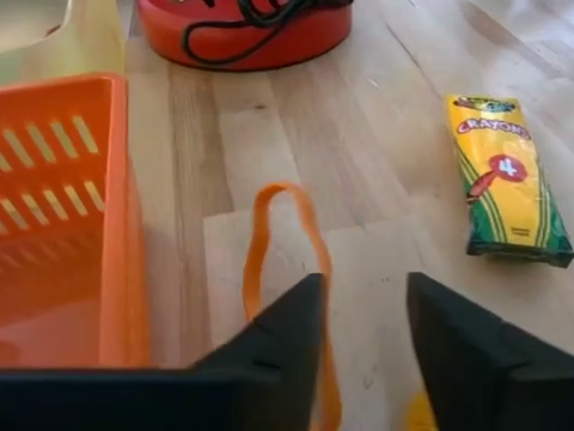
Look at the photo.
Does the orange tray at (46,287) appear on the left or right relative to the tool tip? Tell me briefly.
To line up with the orange tray at (46,287), the gripper must shift left.
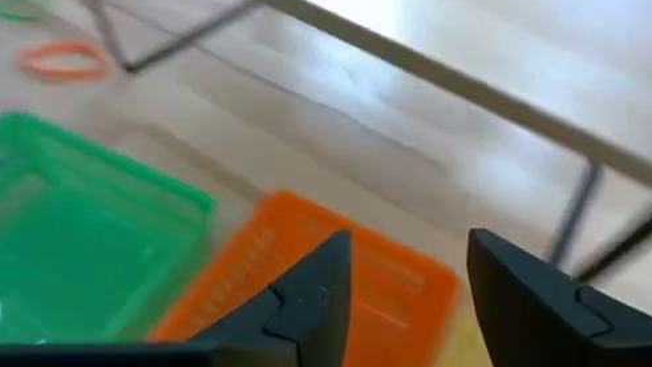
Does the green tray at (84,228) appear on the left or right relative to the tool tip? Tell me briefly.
To line up with the green tray at (84,228), the gripper must shift left.
